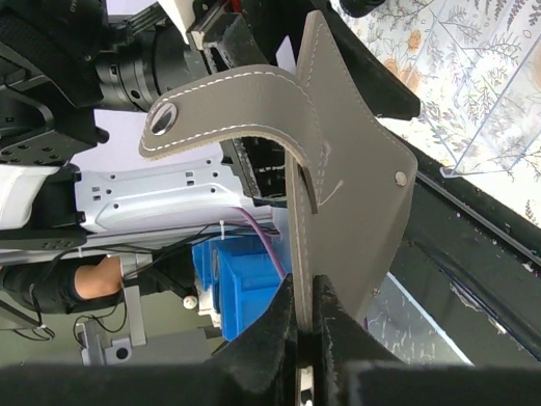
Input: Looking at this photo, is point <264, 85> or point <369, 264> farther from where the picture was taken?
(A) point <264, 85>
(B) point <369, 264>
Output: B
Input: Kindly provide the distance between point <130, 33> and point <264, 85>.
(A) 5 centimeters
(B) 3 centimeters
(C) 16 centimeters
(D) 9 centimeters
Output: C
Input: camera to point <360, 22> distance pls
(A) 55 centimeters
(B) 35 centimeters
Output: A
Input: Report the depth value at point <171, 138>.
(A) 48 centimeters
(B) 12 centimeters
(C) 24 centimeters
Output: B
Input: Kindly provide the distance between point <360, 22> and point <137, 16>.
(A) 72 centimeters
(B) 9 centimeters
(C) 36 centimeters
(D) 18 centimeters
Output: C
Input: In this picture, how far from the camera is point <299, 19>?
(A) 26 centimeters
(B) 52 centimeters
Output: A
